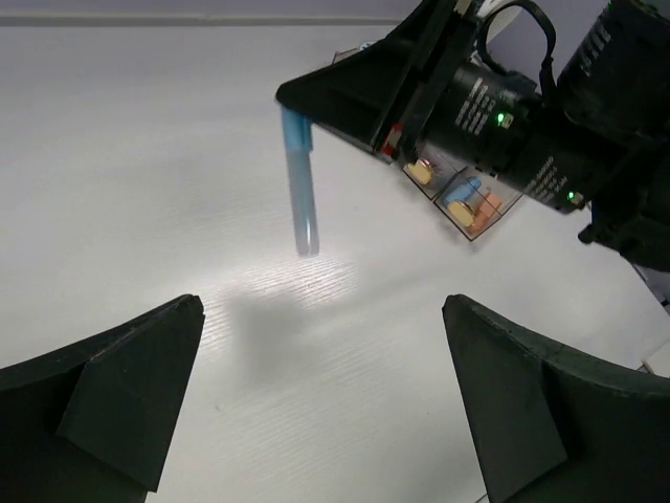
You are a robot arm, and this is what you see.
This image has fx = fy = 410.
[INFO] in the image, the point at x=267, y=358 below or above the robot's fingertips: Below.
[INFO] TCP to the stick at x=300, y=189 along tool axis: 5.2 in.
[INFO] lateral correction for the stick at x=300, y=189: Left.
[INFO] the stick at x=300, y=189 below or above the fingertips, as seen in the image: Above.
